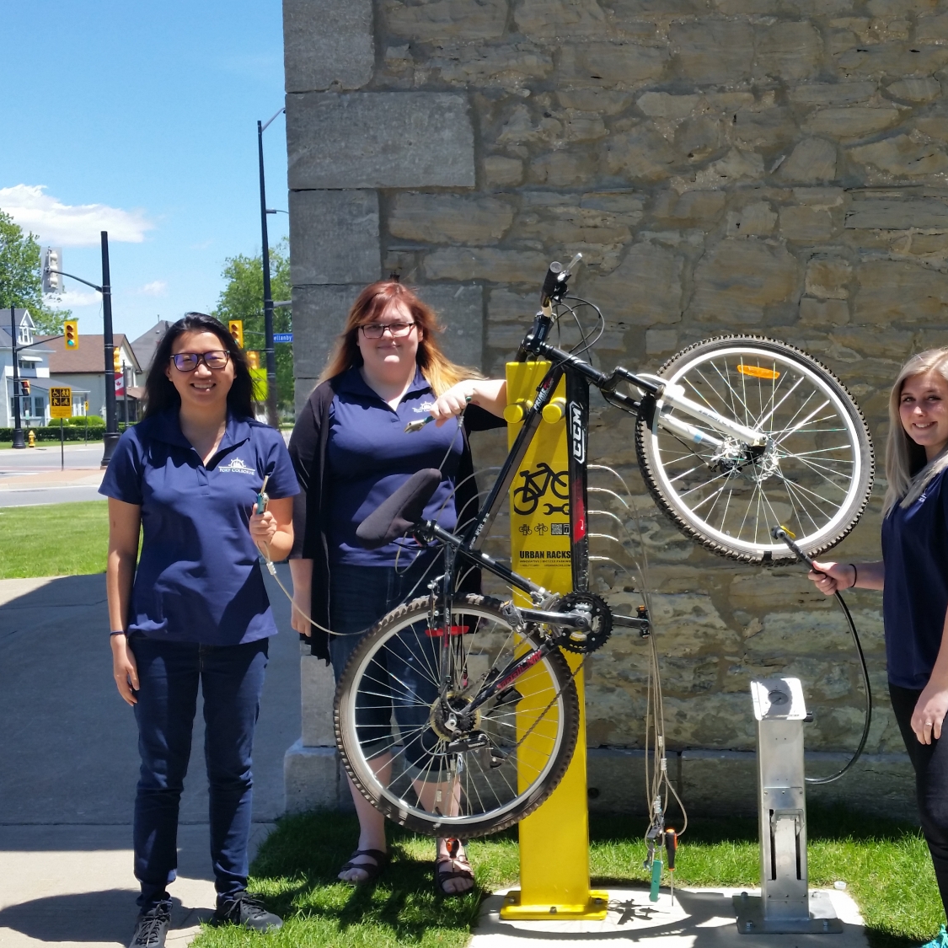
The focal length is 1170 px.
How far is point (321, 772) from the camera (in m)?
4.742
